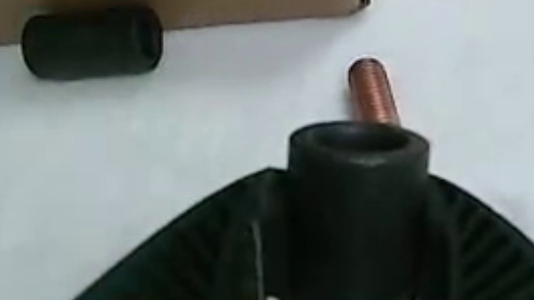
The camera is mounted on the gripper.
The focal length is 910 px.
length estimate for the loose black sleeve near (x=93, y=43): 38mm
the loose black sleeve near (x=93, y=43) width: 20mm
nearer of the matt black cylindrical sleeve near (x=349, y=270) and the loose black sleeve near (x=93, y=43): The matt black cylindrical sleeve
